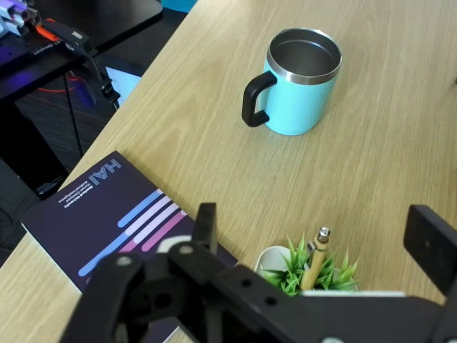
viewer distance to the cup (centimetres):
40.5
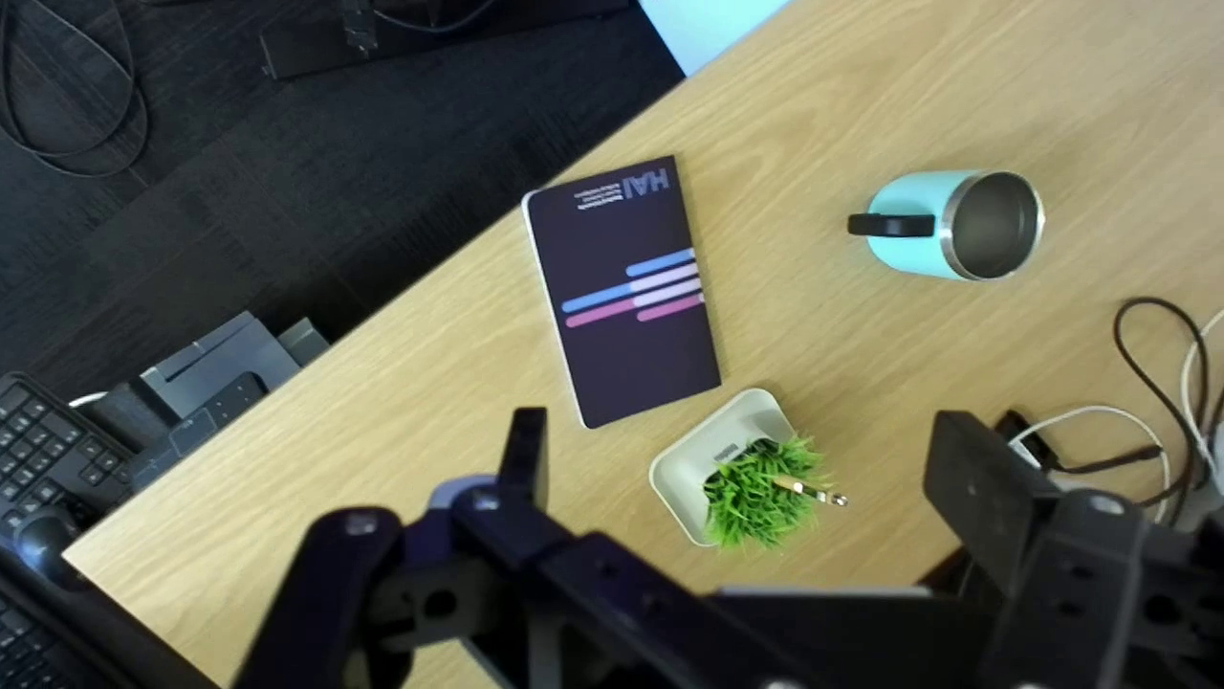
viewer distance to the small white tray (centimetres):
66.3
